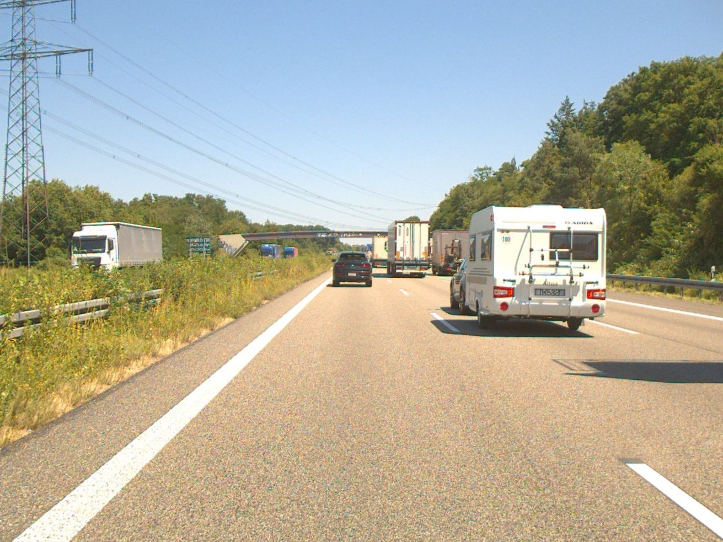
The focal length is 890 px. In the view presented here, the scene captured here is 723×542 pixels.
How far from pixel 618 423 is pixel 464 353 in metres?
6.03

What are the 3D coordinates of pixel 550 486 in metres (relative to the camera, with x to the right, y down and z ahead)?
(1.26, 1.37, 5.96)

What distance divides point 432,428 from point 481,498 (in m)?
2.34

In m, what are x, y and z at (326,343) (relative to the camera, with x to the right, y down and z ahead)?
(-0.61, 1.21, 15.56)

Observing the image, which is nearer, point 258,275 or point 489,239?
point 489,239

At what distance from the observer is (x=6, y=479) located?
236 inches

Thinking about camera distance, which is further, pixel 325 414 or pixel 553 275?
pixel 553 275

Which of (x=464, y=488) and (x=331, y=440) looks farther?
(x=331, y=440)

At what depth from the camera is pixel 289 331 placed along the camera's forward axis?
18083 mm

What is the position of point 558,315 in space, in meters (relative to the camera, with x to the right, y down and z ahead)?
(3.62, 0.77, 16.30)

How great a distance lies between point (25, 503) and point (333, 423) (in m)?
3.22

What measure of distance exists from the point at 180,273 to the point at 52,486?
15556mm

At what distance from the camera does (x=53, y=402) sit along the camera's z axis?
27.5ft

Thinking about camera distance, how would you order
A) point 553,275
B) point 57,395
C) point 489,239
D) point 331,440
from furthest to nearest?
point 489,239
point 553,275
point 57,395
point 331,440

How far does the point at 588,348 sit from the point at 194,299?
28.0ft

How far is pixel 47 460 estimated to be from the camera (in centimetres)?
669

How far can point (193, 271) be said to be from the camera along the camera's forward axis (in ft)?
76.1

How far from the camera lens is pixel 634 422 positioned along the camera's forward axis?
27.5 feet

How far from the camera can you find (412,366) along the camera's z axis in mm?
12575

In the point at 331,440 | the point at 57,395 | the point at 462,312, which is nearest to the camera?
the point at 331,440

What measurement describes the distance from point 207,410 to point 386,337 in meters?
8.36

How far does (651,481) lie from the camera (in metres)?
6.22

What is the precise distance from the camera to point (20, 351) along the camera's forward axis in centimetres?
1059
